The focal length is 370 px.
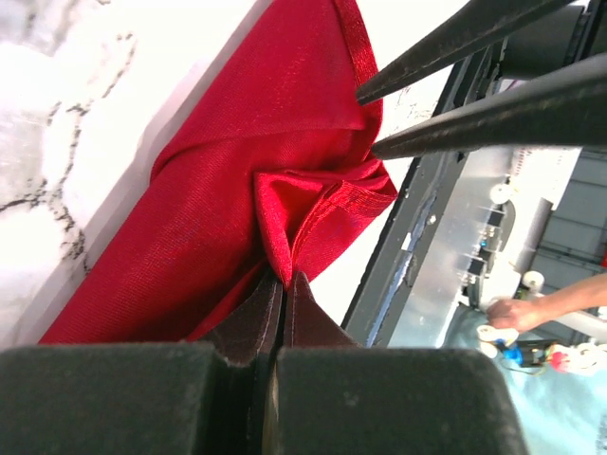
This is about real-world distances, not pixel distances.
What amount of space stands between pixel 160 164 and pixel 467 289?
910mm

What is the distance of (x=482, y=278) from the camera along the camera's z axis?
789mm

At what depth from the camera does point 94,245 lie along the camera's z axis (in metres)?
0.091

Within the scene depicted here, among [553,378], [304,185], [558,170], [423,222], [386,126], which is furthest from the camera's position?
[553,378]

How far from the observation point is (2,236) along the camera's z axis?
0.243ft

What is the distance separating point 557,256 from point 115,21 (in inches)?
101.56

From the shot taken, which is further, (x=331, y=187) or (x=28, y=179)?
(x=331, y=187)

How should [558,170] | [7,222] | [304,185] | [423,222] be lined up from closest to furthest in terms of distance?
[7,222], [304,185], [423,222], [558,170]

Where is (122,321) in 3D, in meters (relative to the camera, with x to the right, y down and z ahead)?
(-0.046, 0.023, 0.093)

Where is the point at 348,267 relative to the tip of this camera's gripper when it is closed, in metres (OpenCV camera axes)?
(0.033, 0.004, 0.083)

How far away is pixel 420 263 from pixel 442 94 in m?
0.164

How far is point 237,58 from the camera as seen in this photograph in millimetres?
100

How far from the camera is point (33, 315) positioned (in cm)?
8.4

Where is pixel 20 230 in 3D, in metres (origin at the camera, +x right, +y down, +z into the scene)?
(-0.059, 0.000, 0.076)

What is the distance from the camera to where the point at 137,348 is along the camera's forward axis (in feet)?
0.109

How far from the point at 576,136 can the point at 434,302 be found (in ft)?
1.662

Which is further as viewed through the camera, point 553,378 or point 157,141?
point 553,378

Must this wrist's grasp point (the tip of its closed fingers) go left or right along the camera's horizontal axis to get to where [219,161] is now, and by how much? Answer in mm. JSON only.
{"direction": "left", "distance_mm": 18}

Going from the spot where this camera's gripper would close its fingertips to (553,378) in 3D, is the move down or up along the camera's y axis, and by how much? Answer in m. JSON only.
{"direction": "down", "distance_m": 0.300}

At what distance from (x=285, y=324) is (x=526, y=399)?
922 mm

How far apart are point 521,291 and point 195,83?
1.022 m

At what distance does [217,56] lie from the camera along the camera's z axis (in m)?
0.103

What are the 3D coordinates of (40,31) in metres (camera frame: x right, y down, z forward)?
(-0.050, -0.038, 0.069)

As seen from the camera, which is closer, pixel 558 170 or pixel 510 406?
pixel 510 406

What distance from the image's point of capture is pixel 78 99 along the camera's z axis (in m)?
0.078

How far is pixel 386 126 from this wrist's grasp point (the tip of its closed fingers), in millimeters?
114

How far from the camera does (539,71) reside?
0.327 meters
